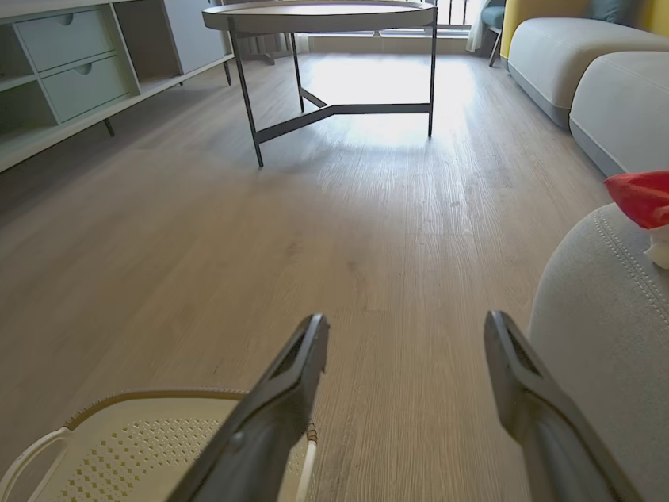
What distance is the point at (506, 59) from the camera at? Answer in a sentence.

It's about 2.50 metres away.

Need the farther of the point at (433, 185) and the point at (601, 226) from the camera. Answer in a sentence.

The farther one is the point at (433, 185).

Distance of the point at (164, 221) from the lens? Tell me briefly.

1.22 metres from the camera.

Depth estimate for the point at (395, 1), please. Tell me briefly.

Depth: 1.55 metres.

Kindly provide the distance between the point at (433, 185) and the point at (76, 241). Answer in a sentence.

It comes to 1.03 metres.

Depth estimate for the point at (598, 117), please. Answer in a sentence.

The depth is 1.17 metres.

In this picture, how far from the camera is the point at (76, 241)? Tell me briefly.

Somewhere near 1.17 metres.

